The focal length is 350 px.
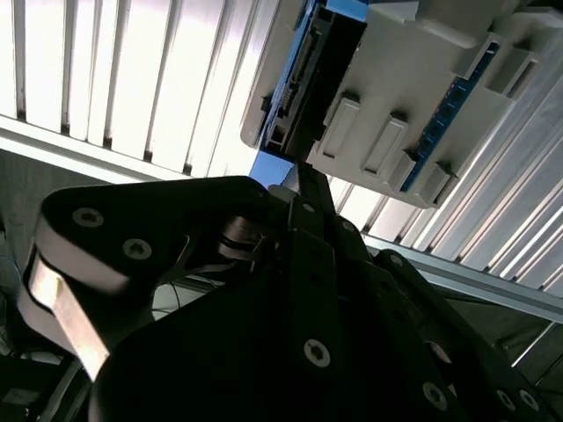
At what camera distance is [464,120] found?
307 millimetres

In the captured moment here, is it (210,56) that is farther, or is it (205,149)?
(205,149)

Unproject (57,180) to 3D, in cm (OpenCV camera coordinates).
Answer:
(-81.7, -10.4, 126.4)

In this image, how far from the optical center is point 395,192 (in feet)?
1.137

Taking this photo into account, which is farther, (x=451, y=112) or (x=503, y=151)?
(x=503, y=151)

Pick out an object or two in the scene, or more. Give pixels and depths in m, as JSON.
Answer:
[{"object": "disk", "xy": [303, 87], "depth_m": 0.157}, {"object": "pale grey fixture", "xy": [414, 97], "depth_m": 0.295}]

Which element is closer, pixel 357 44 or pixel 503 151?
pixel 357 44

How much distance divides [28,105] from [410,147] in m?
0.353

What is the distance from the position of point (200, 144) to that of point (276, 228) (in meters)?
0.247

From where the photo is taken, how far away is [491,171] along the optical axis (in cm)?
34.0

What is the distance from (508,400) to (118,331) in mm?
88

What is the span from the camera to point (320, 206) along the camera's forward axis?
0.133m

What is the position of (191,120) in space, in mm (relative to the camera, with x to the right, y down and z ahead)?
(-83, -82, 322)

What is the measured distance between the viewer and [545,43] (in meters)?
0.274

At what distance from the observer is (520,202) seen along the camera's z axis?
0.358m

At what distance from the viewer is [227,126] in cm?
32.4

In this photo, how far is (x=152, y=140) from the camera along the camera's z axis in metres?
0.334

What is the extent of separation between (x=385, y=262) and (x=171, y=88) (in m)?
0.263
